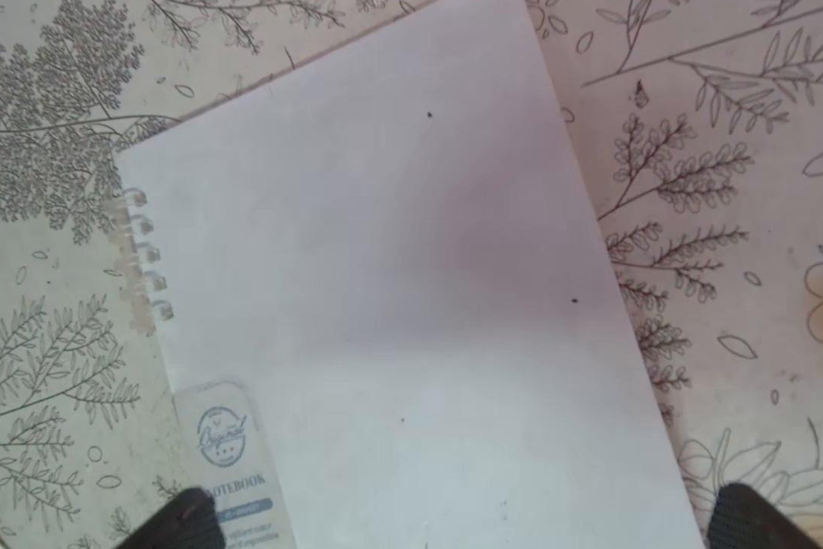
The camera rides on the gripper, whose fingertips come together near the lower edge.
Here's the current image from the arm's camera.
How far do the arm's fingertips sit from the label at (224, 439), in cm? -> 12.0 cm
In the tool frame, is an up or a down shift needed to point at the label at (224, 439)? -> Down
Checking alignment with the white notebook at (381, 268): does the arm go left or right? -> Left
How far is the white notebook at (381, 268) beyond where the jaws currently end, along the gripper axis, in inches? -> 3.2 in
